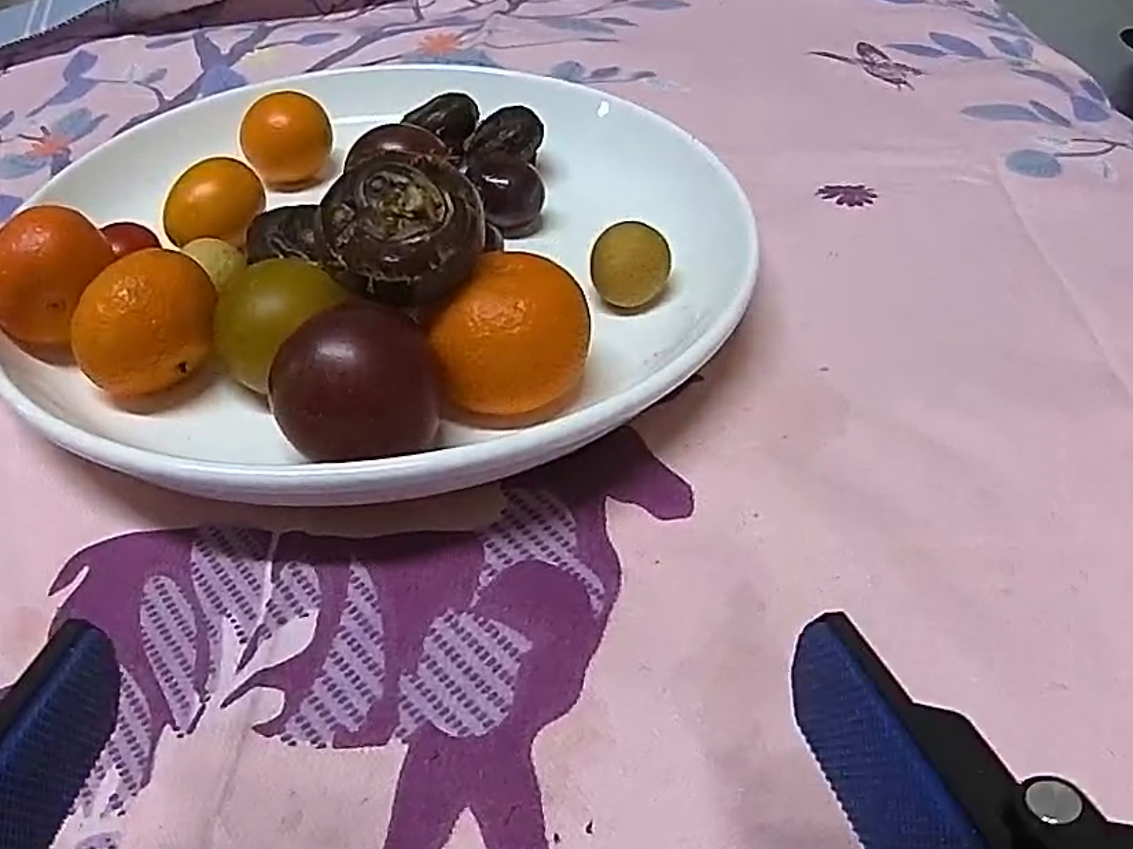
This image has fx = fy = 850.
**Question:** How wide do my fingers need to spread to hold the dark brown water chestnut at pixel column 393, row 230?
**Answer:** It's about 40 millimeters across.

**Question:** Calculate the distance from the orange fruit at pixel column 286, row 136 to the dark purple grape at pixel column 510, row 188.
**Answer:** I'd say 99 millimeters.

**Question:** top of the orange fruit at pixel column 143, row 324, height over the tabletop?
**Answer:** It reaches 47 millimeters.

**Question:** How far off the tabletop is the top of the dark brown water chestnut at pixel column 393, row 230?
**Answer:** It reaches 66 millimeters.

